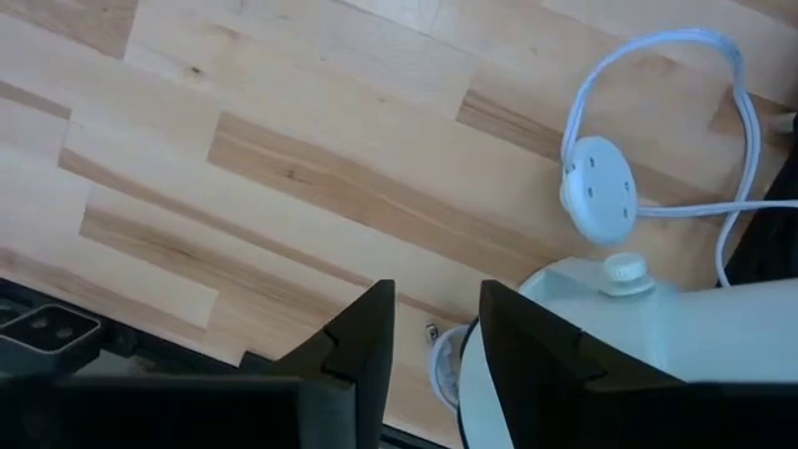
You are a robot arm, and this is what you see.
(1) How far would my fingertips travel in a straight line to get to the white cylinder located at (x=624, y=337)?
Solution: Close to 9.9 centimetres.
